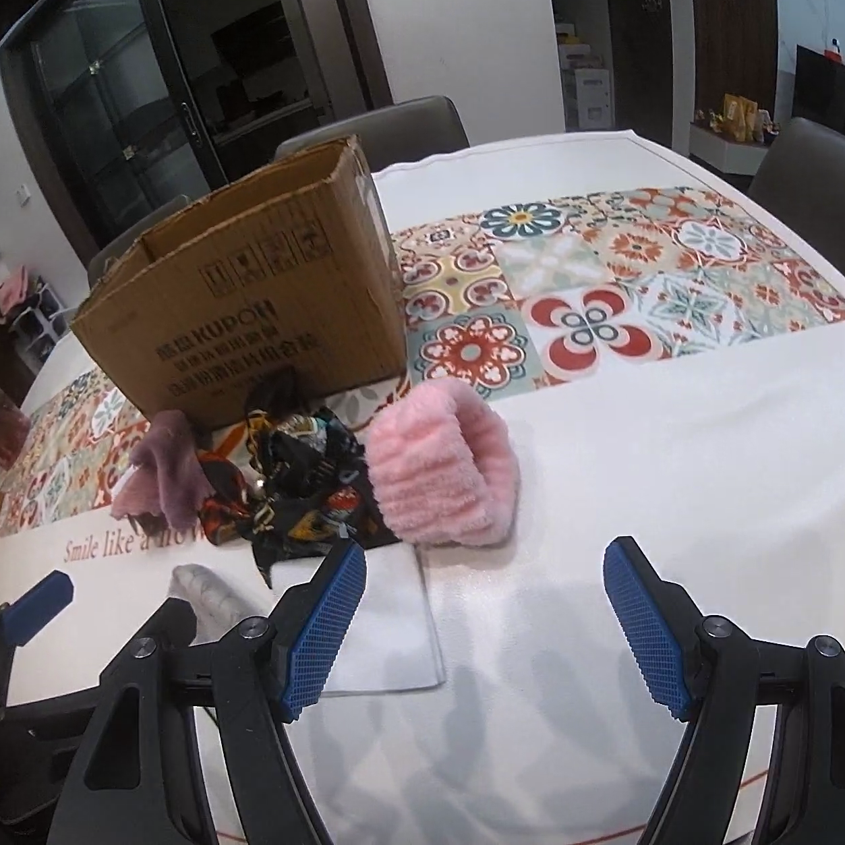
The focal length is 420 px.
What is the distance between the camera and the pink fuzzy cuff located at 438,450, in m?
0.177
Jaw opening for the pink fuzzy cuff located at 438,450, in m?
0.077
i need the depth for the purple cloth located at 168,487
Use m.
0.237
